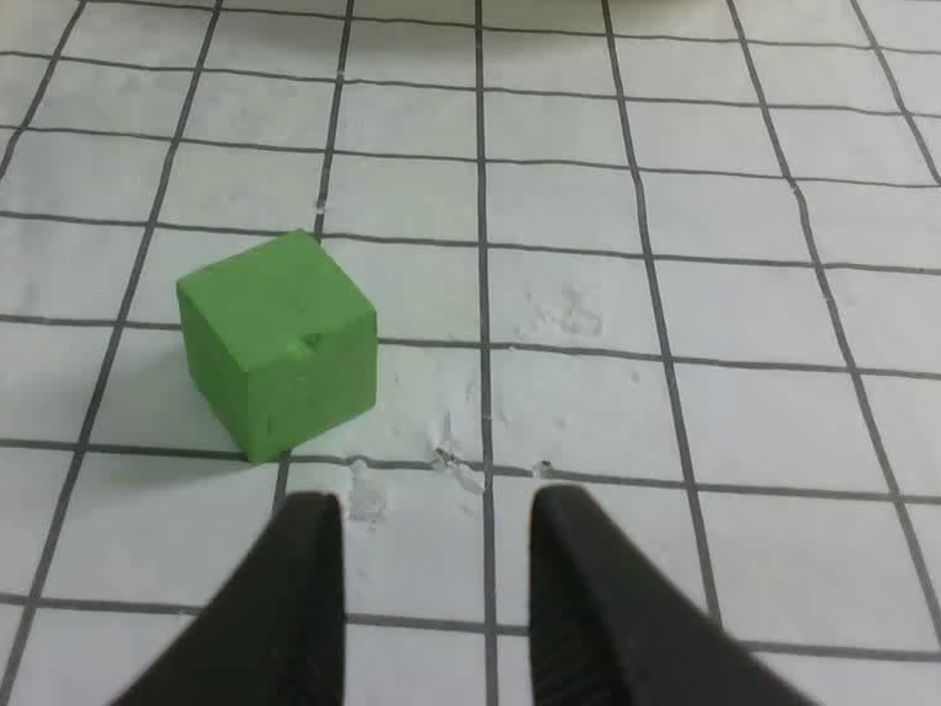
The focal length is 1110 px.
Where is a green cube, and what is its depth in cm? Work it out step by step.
Position in the image: (279, 344)
Opposite edges: (239, 255), (327, 432)
Size in pixels = sqrt((327 - 239)**2 + (432 - 255)**2) = 198 px
Physical size ~ 4.7 cm
Depth = focal length * physical size / size in pixels = 1110 * 4.7 / 198 = 26.3 cm
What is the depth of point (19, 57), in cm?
38.4
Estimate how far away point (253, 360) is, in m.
0.239
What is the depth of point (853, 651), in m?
0.234
